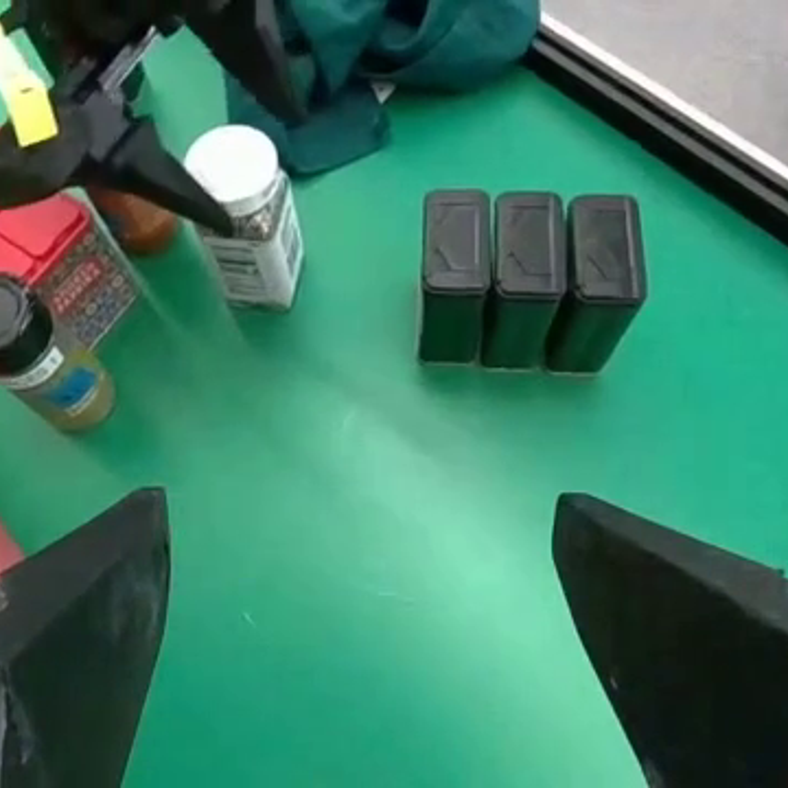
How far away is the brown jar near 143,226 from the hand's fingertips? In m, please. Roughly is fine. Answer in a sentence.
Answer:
From the fingertips, the distance to the brown jar near 143,226 comes to 0.35 m.
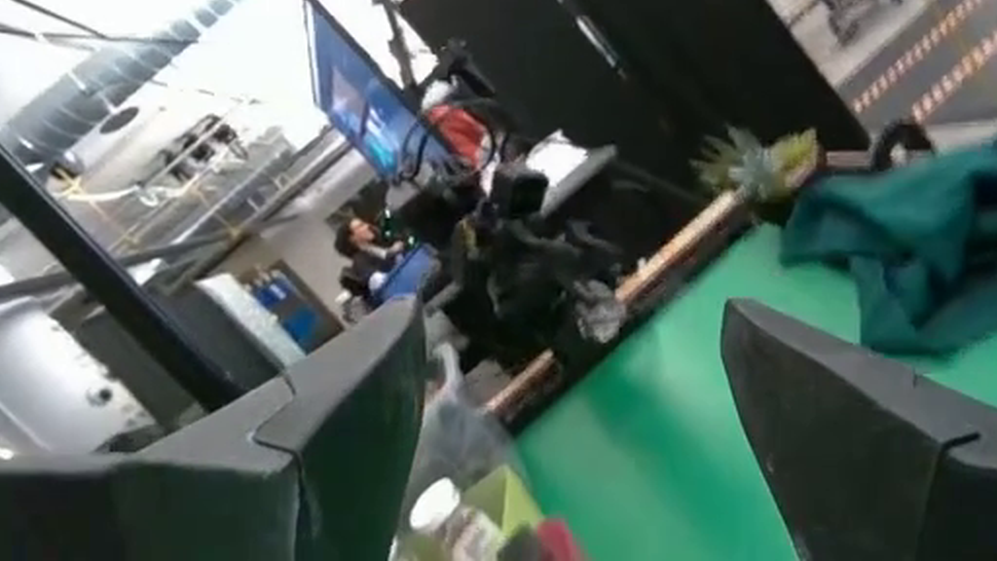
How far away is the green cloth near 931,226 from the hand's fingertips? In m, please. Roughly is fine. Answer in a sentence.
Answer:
From the fingertips, the distance to the green cloth near 931,226 comes to 0.43 m.
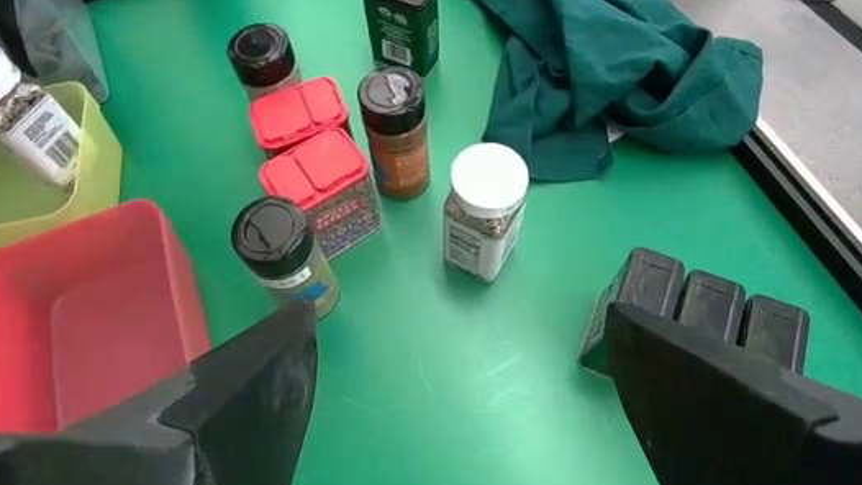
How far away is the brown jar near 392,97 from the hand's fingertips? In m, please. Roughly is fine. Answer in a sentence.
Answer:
From the fingertips, the distance to the brown jar near 392,97 comes to 0.26 m.
